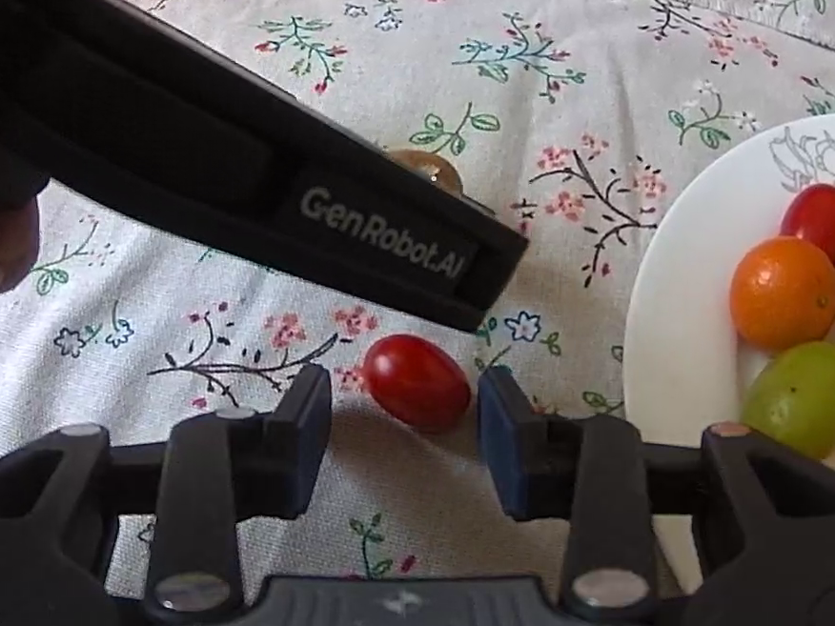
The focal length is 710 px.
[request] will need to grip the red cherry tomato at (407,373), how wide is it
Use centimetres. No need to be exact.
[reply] 3 cm.
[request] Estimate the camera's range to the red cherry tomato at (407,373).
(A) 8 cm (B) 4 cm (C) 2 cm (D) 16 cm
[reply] (D) 16 cm
